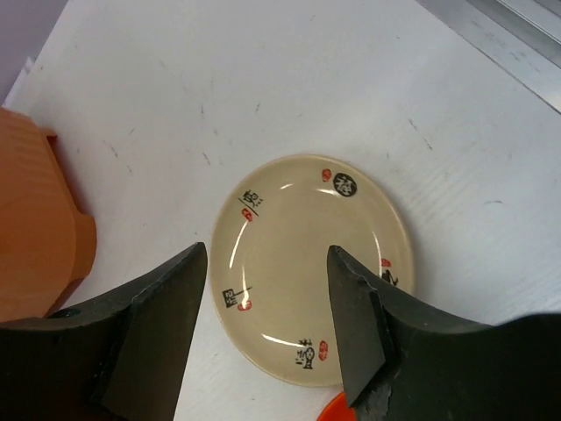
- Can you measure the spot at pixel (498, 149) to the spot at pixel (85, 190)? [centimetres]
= 39.5
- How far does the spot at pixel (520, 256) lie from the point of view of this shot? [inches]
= 7.1
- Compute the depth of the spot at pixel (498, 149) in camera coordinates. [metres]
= 0.189
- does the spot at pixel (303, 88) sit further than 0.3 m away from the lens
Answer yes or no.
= No
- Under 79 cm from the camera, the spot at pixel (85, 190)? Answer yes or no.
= Yes
